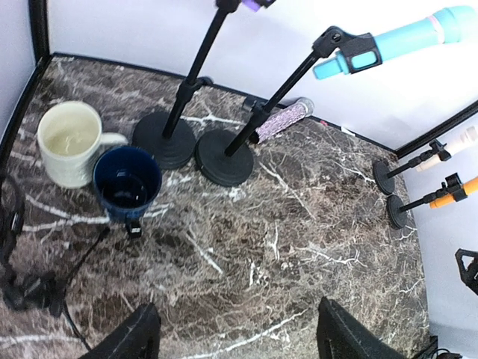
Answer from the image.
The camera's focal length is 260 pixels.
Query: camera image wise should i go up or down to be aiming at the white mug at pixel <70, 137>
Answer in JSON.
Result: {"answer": "up"}
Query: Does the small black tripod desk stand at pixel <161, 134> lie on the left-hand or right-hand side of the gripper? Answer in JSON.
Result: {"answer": "left"}
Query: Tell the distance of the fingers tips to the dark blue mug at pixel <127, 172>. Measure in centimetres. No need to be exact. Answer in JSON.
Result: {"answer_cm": 32}
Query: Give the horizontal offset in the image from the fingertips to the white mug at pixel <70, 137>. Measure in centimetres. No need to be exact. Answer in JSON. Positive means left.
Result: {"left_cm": 25}
